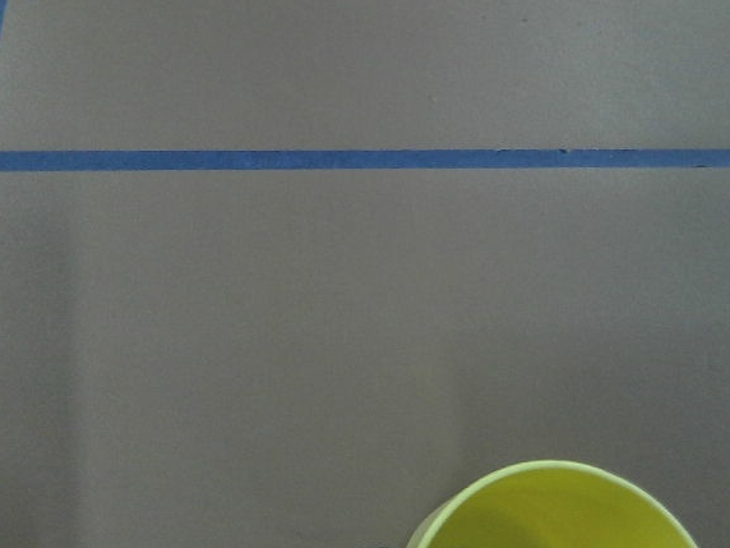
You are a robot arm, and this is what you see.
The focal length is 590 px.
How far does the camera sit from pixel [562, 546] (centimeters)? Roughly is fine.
21 cm
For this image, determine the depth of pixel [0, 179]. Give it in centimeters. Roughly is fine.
26 cm
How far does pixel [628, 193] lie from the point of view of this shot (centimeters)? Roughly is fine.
28 cm
